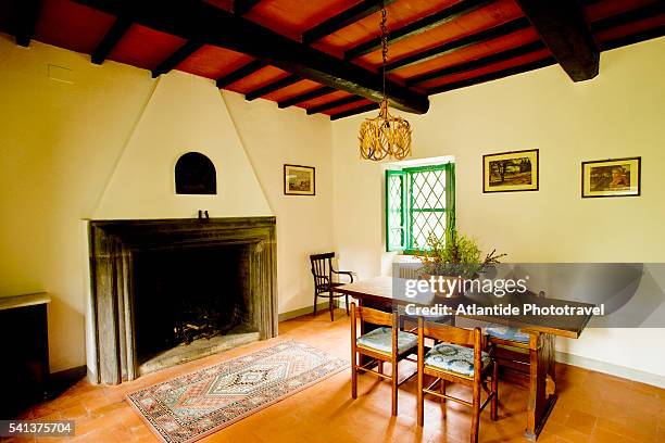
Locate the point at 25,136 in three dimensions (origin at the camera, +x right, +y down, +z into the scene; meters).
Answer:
(-2.43, -0.67, 2.82)

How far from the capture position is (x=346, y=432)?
230cm

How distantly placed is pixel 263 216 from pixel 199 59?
1678mm

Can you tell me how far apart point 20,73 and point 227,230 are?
2.06 meters

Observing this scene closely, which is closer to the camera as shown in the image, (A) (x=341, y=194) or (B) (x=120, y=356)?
(B) (x=120, y=356)

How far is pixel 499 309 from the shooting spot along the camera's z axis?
2400 mm

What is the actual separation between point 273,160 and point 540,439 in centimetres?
370

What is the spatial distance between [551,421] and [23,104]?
178 inches

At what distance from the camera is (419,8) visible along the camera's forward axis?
2.43 meters

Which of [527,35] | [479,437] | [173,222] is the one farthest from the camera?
[173,222]

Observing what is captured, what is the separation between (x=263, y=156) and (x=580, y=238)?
3.41m

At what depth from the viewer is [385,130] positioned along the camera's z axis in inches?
87.1

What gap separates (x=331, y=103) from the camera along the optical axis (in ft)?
14.9

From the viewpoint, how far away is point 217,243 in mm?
3682

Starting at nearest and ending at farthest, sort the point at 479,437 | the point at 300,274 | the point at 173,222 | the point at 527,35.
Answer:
the point at 479,437, the point at 527,35, the point at 173,222, the point at 300,274

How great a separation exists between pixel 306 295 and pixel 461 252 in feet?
8.89

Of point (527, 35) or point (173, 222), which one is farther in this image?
point (173, 222)

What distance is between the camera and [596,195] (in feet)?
10.1

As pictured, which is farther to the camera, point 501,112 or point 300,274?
point 300,274

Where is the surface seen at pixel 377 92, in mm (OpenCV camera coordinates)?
(430, -1229, 3408)

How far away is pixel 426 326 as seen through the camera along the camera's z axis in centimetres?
223

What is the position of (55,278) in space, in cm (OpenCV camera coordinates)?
(-231, 48, 298)

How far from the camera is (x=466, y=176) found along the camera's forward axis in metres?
3.87
